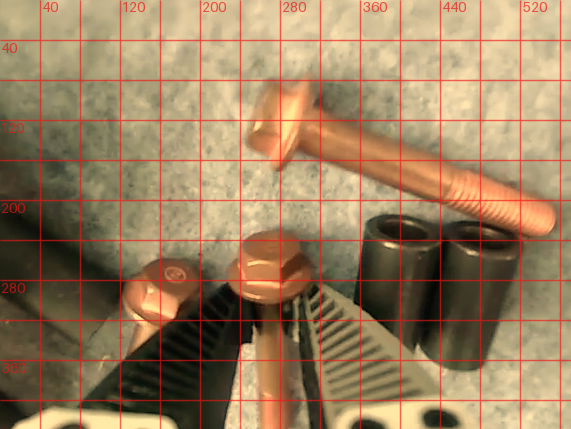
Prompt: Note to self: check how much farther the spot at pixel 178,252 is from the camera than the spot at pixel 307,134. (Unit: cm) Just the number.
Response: 2.5

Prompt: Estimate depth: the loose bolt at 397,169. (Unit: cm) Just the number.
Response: 9.6

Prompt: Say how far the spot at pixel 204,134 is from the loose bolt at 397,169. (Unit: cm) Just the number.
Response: 4.5

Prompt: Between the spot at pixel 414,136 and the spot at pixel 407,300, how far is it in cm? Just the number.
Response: 3.8

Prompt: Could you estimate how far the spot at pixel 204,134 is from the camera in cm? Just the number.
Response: 10.3

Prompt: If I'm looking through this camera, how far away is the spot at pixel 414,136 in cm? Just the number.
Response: 10.3

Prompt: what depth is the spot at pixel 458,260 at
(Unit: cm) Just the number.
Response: 10.1

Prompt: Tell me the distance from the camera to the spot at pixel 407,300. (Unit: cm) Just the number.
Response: 10.4

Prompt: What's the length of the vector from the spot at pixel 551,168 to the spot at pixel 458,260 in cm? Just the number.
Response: 3.2

